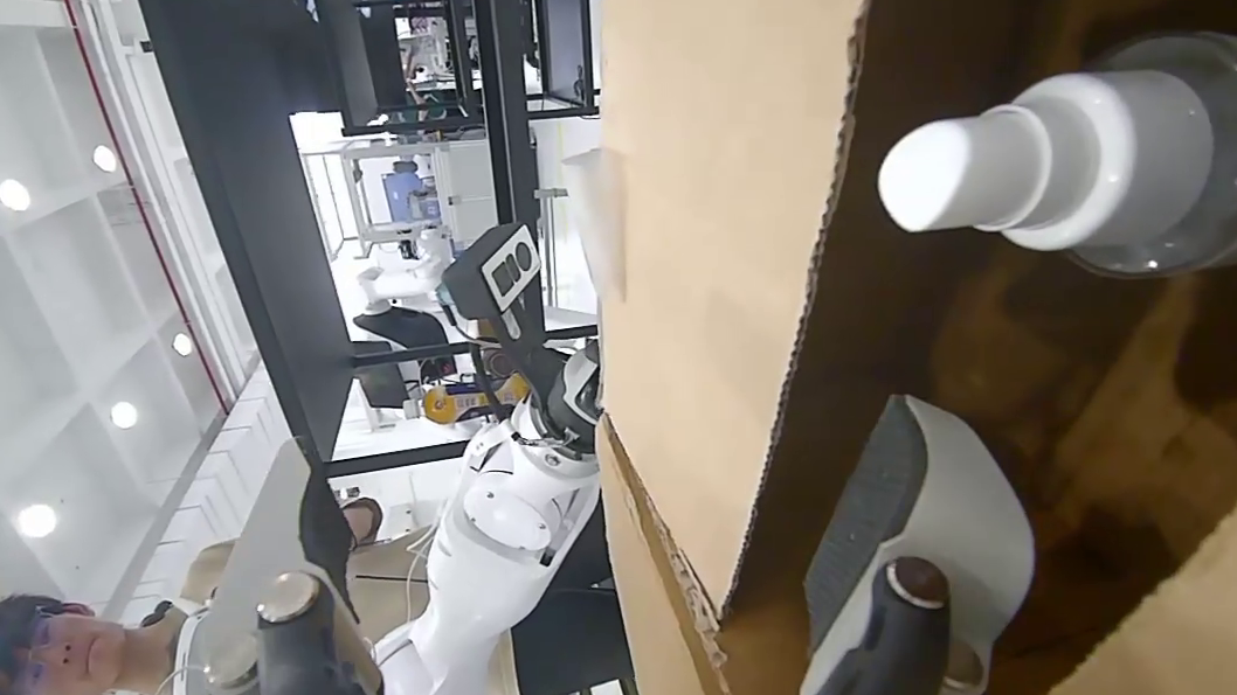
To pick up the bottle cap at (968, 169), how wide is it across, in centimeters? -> 1.5 cm, roughly.
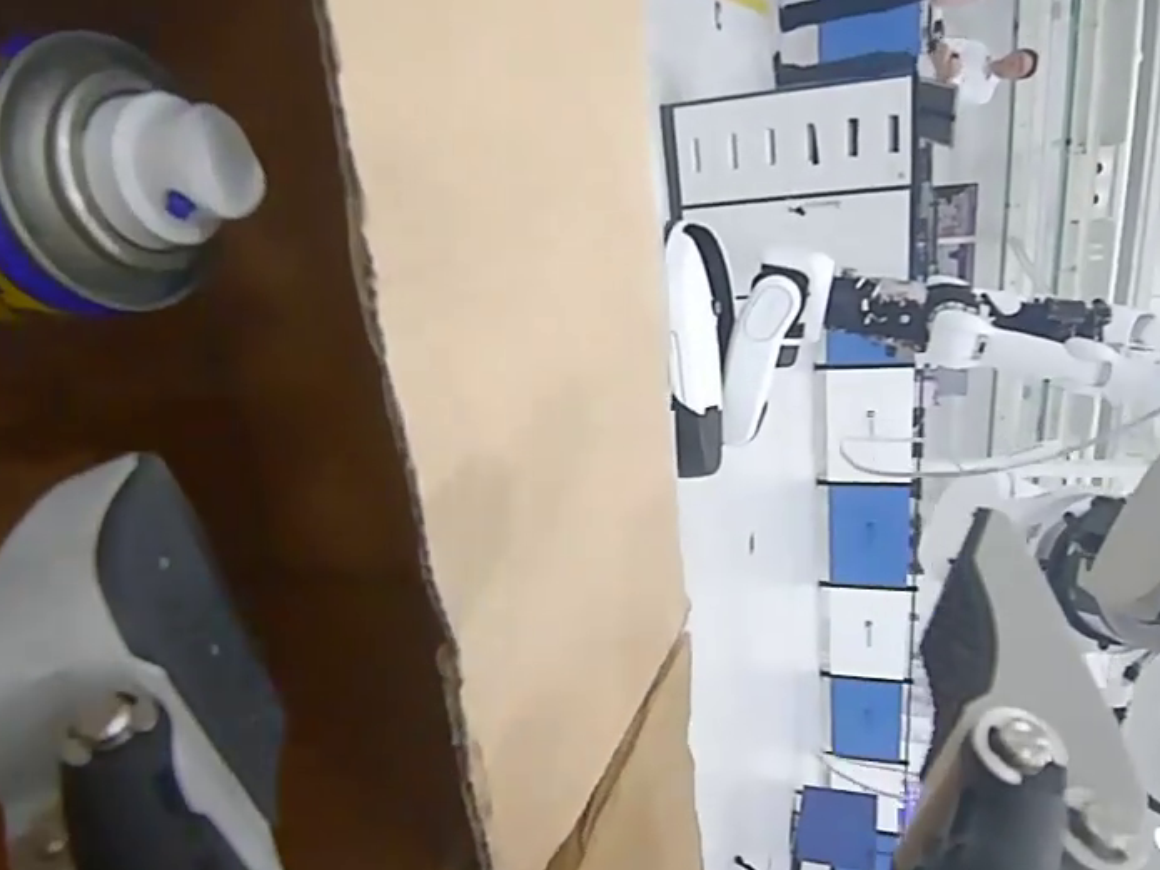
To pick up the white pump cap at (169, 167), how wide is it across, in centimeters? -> 2.5 cm, roughly.
